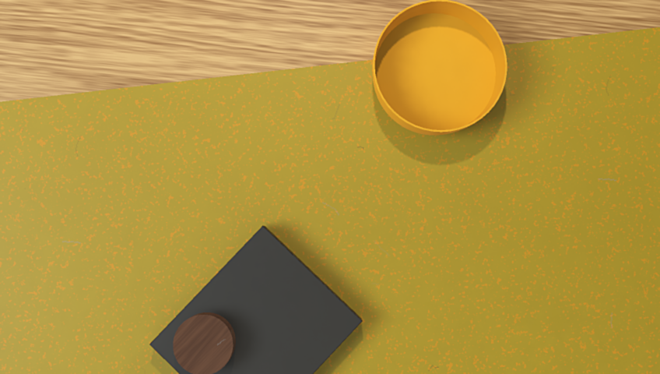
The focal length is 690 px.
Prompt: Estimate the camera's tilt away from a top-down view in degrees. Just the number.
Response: 4

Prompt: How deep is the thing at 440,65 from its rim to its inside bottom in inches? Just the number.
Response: 0.7

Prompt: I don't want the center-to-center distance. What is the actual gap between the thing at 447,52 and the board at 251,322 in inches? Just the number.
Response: 3.9

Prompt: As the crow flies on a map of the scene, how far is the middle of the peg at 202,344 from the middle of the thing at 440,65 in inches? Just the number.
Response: 8.2

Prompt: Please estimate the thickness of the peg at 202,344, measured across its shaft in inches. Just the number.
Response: 1.3

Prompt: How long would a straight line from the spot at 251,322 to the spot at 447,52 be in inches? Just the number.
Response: 7.8

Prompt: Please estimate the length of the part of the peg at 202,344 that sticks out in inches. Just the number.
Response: 0.5

